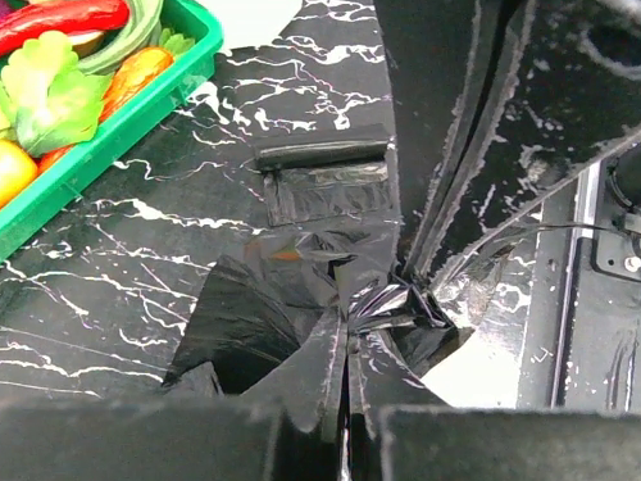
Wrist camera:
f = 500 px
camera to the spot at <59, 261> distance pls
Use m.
0.439 m
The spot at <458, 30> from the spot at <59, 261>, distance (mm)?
445 mm
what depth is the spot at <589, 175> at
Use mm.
492 mm
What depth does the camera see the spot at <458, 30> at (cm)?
6.9 cm
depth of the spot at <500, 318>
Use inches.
17.5 in
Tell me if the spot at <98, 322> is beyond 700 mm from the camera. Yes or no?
no
